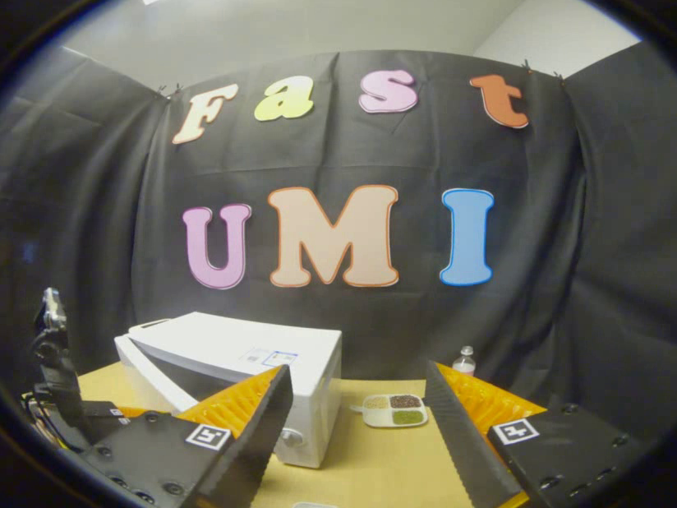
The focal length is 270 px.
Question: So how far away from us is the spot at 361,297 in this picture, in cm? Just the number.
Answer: 75.6

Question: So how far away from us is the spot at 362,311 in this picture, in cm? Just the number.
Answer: 75.7

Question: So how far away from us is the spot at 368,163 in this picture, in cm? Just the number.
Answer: 73.4

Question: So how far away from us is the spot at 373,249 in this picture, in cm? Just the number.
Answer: 74.2

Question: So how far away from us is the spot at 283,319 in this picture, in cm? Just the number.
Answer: 79.8

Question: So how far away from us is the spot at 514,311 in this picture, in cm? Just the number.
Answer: 68.8

